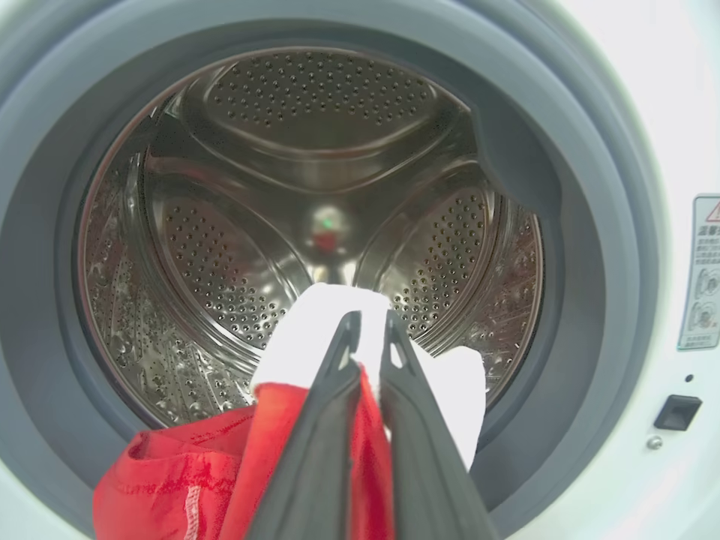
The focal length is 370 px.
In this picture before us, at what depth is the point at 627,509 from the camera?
0.184 meters

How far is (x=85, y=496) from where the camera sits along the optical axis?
0.189 metres

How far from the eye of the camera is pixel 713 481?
0.171 m

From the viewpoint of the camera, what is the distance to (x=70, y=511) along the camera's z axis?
18.5 cm

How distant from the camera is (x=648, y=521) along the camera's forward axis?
7.12 inches

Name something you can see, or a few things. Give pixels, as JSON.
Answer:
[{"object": "drum", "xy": [309, 187]}, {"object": "grey rubber ring", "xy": [586, 226]}]

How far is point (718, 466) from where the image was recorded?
0.170 meters
